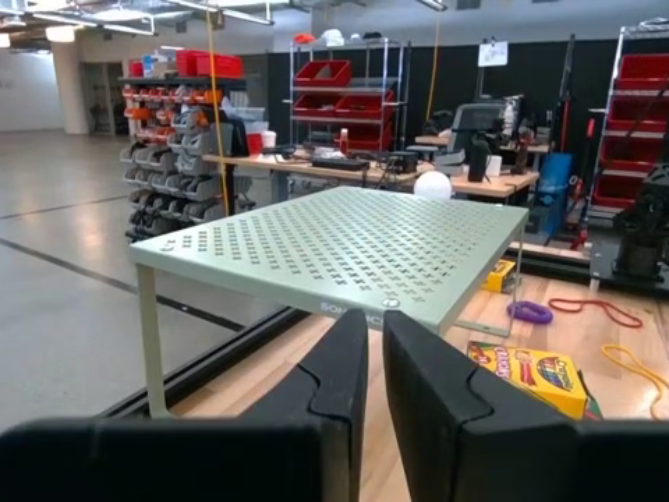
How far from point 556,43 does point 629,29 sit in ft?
1.94

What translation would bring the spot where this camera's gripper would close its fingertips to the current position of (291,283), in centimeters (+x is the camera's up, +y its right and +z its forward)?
(0.1, -3.5, 15.6)

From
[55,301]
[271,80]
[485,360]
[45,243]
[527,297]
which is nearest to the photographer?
[485,360]

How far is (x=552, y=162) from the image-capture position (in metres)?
3.53

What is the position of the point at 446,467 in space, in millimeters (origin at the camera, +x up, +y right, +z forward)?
(-31, 16, 64)

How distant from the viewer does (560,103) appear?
4.00 metres

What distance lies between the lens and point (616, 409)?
15.78 inches

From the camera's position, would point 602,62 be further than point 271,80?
No

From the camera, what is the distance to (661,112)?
361.7 centimetres

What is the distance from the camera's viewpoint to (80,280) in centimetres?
292.6

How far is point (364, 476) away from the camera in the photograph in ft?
1.06

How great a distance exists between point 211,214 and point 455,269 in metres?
3.13

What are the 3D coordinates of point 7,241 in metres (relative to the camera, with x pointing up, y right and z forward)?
(0.073, -2.659, 3.640)

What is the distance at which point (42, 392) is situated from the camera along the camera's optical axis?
1.81 meters

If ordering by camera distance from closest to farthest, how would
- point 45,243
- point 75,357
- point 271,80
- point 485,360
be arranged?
point 485,360 < point 75,357 < point 45,243 < point 271,80

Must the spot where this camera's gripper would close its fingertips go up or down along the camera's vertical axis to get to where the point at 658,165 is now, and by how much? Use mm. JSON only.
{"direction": "up", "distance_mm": 141}

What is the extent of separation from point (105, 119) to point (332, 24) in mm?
3012

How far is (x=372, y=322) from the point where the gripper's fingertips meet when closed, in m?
0.13

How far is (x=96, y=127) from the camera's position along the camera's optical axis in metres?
5.63

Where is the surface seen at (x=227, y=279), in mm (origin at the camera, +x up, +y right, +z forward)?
(-18, -67, 284)

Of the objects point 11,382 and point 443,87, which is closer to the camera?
point 11,382

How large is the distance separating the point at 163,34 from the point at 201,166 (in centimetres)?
312.9

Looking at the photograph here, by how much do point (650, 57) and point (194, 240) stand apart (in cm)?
451.4

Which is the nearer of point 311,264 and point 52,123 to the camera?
point 311,264

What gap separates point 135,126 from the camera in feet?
11.16

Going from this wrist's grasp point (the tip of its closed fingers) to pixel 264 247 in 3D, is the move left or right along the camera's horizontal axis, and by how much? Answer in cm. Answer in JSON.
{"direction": "left", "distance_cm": 6.2}

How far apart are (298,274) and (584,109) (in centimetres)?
462.2
